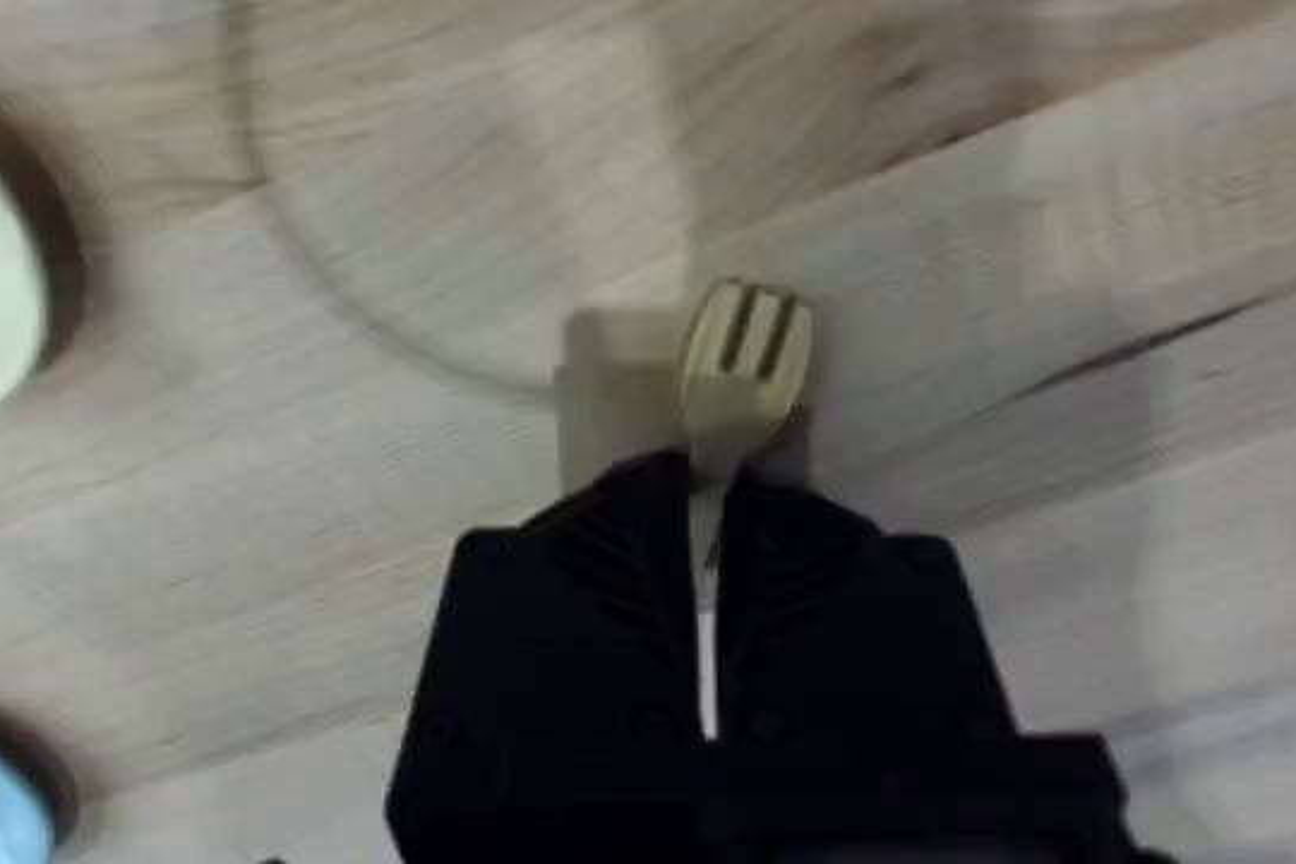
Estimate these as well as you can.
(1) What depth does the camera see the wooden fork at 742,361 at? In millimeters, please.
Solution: 188 millimeters.
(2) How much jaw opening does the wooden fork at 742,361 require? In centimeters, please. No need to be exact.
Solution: 3 centimeters.
